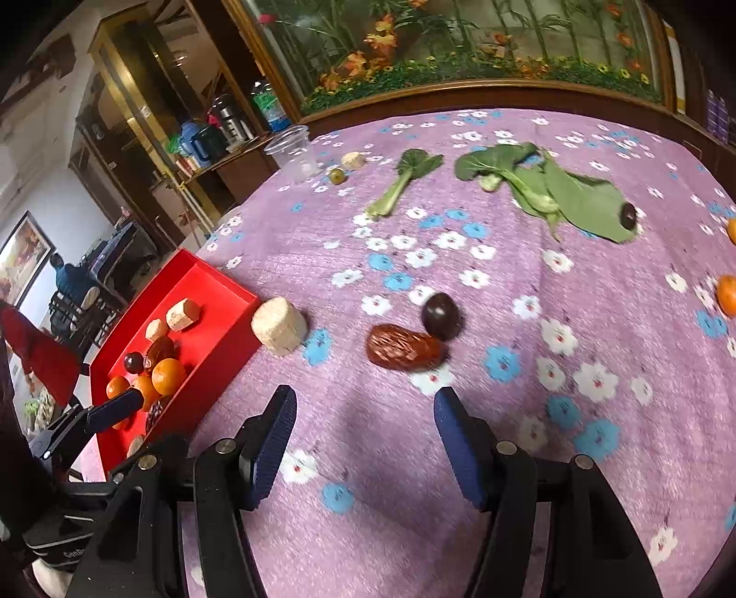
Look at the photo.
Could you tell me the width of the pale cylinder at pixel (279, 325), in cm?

The pale cylinder at pixel (279, 325): about 4.2 cm.

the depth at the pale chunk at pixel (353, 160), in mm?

The camera is 367 mm from the pale chunk at pixel (353, 160).

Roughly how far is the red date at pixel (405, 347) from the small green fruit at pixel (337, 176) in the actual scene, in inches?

About 11.8 in.

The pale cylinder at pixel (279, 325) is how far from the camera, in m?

I'd say 0.188 m.

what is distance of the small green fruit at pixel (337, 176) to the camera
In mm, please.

Somewhere near 353 mm.

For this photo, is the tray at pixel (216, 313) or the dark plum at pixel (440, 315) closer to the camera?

The dark plum is closer to the camera.

